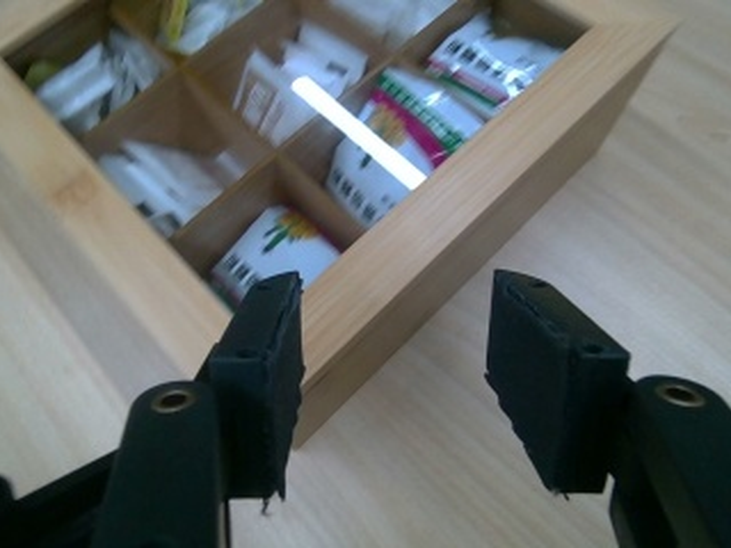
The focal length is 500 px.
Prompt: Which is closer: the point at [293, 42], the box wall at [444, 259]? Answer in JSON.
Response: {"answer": "box wall at [444, 259]"}

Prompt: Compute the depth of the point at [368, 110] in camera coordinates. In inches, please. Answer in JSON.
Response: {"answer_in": 8.5}

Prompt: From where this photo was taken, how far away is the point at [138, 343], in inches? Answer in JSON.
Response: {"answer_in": 10.0}

